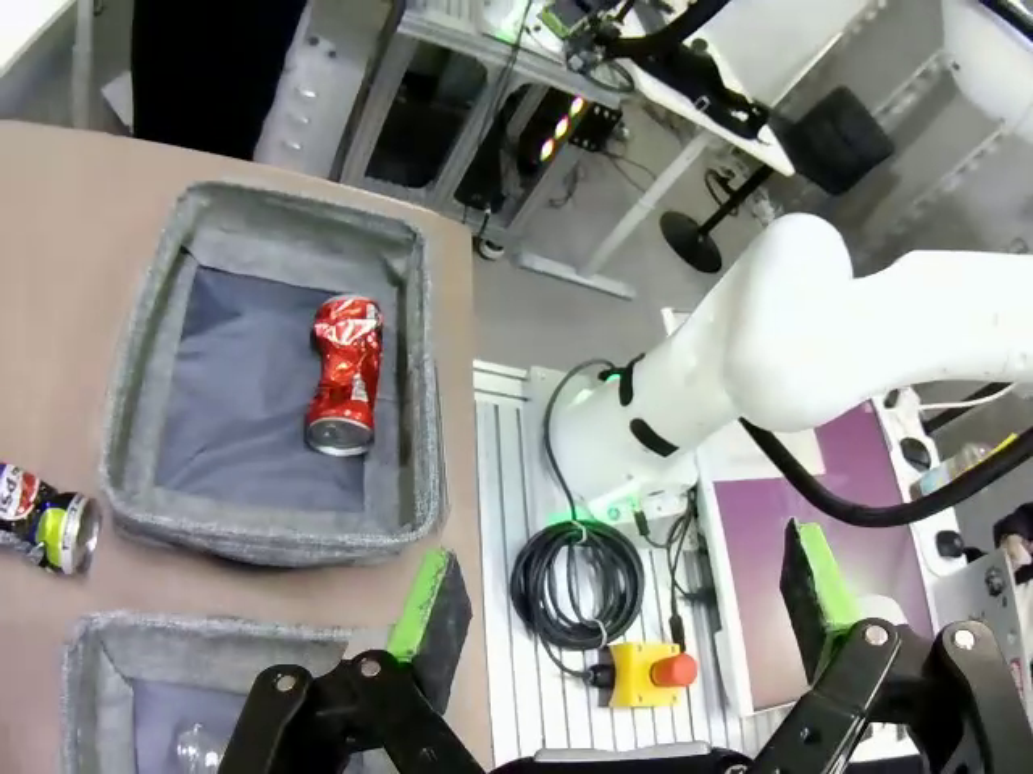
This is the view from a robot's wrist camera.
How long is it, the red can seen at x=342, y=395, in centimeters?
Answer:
About 12.9 cm, I think.
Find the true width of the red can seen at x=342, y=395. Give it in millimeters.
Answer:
Something like 43 mm.
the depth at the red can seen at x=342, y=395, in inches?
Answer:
The camera is 16.2 in from the red can seen at x=342, y=395.
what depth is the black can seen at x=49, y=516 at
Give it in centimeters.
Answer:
Roughly 27.4 cm from the viewpoint.
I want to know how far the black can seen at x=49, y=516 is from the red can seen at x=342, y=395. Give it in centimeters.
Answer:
About 22.6 cm apart.
